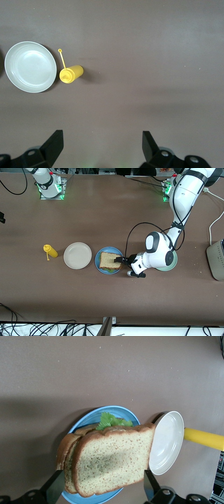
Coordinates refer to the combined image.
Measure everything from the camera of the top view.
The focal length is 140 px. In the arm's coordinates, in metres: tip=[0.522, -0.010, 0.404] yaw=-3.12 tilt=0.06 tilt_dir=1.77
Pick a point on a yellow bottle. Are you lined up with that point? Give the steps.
Yellow bottle: at (71, 74)
Going straight down, the gripper lands at: (108, 81)
Error right in the picture ≈ -0.110 m
Error up in the picture ≈ 0.045 m
Picture right, in the arm's axes = (cos(yaw), sin(yaw)) = (cos(-3.12), sin(-3.12)) = (-1.000, -0.022)
Picture up, in the arm's axes = (-sin(yaw), cos(yaw)) = (0.022, -1.000)
Move = error right × picture right + error up × picture up = -0.110 × (-1.000, -0.022) + 0.045 × (0.022, -1.000) = (0.111, -0.043) m
Target = tip + move = (0.522, -0.010) + (0.111, -0.043) = (0.633, -0.053) m
Distance to move = √(0.111² + (-0.043)²) = 0.119 m
Lined up (within 0.02 m)? 0.119 ≥ 0.02, so no
